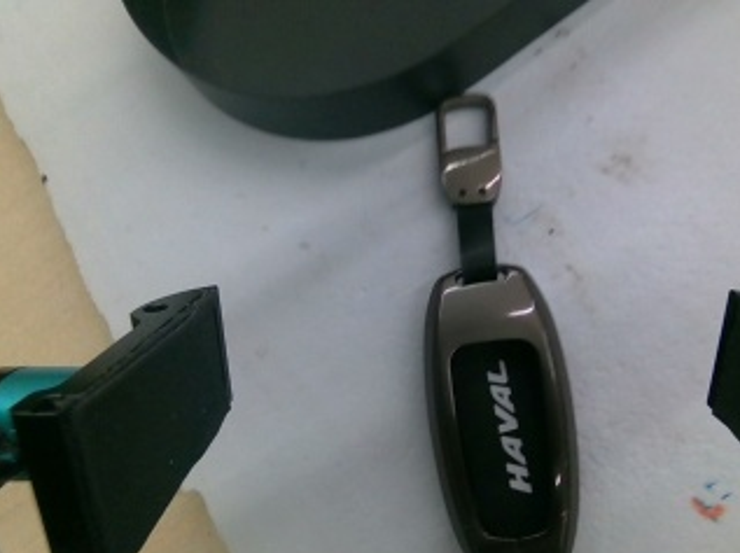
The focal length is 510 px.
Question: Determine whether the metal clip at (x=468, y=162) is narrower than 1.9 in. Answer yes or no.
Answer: yes

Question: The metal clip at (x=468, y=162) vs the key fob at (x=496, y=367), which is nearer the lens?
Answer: key fob

